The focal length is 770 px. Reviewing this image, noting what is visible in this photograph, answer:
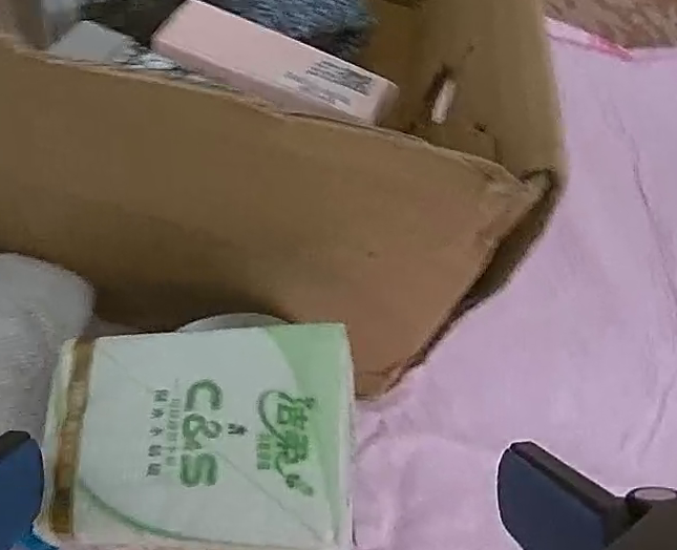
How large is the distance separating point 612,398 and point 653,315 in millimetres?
50

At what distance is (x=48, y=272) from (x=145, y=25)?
113mm

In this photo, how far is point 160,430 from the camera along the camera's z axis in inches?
6.01

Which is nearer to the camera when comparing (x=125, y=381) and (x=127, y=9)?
(x=125, y=381)

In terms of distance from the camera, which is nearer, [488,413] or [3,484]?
[3,484]

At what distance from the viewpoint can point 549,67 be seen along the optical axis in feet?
0.584

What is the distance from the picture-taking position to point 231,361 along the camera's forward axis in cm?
16.0

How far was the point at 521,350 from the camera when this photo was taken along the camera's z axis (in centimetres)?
26.3

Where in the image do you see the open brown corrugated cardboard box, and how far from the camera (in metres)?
(90, 198), 0.170 metres

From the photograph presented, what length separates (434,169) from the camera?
0.499ft

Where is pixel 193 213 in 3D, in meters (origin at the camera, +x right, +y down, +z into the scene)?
(-0.032, -0.014, 0.170)

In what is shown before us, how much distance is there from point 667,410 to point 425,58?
0.558ft

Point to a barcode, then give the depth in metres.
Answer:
(274,62), 0.252 metres

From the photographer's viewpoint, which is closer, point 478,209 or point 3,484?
point 3,484

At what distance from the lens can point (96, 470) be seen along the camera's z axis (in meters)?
0.149

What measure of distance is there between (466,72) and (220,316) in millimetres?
119

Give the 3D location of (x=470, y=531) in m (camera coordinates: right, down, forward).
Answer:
(0.040, 0.075, 0.219)

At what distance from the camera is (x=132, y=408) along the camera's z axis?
6.13 inches

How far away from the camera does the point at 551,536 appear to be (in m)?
0.117
